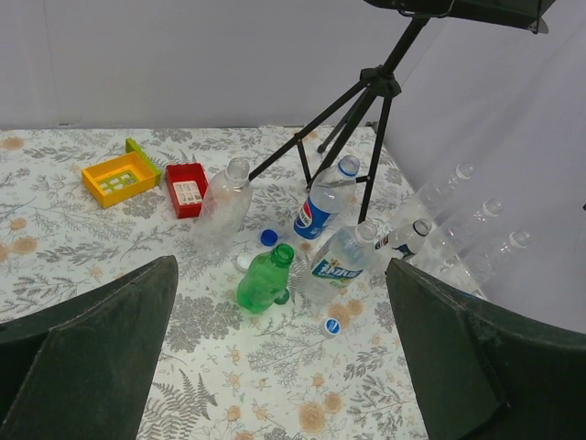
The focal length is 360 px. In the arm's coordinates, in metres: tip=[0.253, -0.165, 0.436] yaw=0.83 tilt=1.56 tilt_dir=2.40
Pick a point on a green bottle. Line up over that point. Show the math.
Green bottle: at (263, 284)
Where the gripper would land: (164, 429)
Gap right in the picture ≈ 0.085 m
Gap up in the picture ≈ 0.167 m
Picture right, in the arm's axes = (cos(yaw), sin(yaw)) = (cos(0.83), sin(0.83)) = (0.675, 0.738)
Picture up, in the arm's axes = (-sin(yaw), cos(yaw)) = (-0.738, 0.675)
Move = gap right × picture right + gap up × picture up = 0.085 × (0.675, 0.738) + 0.167 × (-0.738, 0.675) = (-0.066, 0.175) m
Goal = tip + move = (0.253, -0.165) + (-0.066, 0.175) = (0.187, 0.010) m
Distance to move = √((-0.066)² + 0.175²) = 0.187 m
Lined up to begin with (within 0.02 m)? 0.187 ≥ 0.02, so no
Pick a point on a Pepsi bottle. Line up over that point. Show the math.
Pepsi bottle: at (332, 192)
Where the gripper would land: (164, 429)
Gap right in the picture ≈ 0.158 m
Gap up in the picture ≈ 0.291 m
Picture right, in the arm's axes = (cos(yaw), sin(yaw)) = (cos(0.83), sin(0.83)) = (0.675, 0.738)
Picture up, in the arm's axes = (-sin(yaw), cos(yaw)) = (-0.738, 0.675)
Move = gap right × picture right + gap up × picture up = 0.158 × (0.675, 0.738) + 0.291 × (-0.738, 0.675) = (-0.108, 0.313) m
Goal = tip + move = (0.253, -0.165) + (-0.108, 0.313) = (0.145, 0.148) m
Distance to move = √((-0.108)² + 0.313²) = 0.331 m
Lined up to begin with (within 0.02 m)? 0.331 ≥ 0.02, so no
